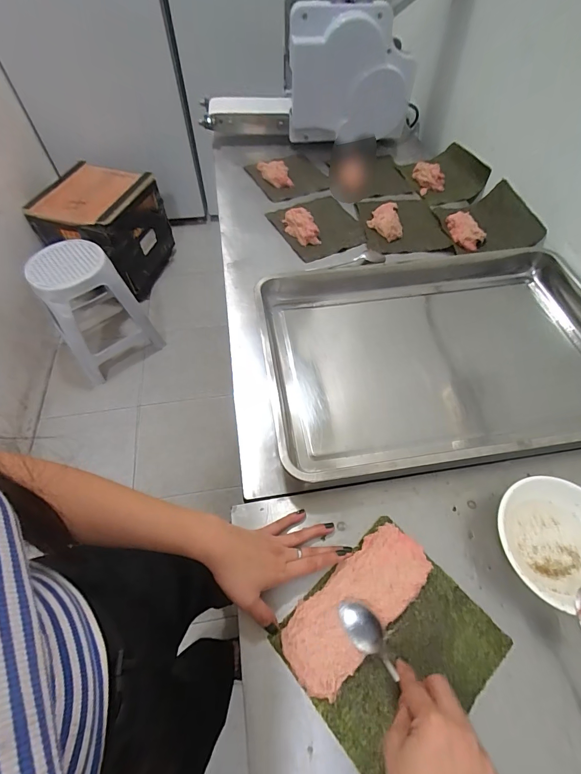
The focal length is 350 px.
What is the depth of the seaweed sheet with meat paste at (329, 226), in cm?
78.7
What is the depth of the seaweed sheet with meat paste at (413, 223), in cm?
79.1
